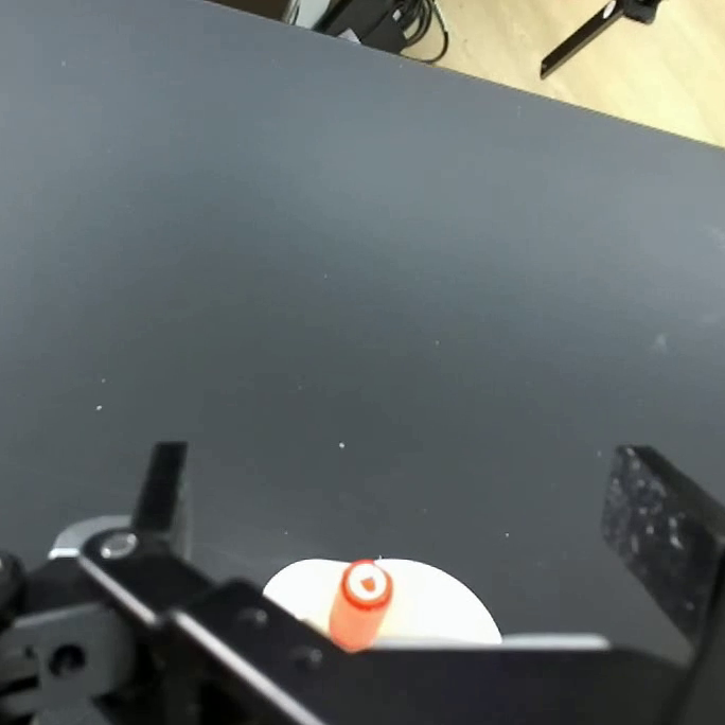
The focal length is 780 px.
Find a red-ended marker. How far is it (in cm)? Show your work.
Location: (363, 605)
Endpoints: (334, 596), (385, 613)
Apparent span = √((385 − 334)² + (613 − 596)²) = 54 px
True span ≈ 1.7 cm
Distance = focal length × true span / apparent span = 780 × 1.7 / 54 = 24.6 cm
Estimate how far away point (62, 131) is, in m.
0.375
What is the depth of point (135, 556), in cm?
11.3
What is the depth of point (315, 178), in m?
0.398
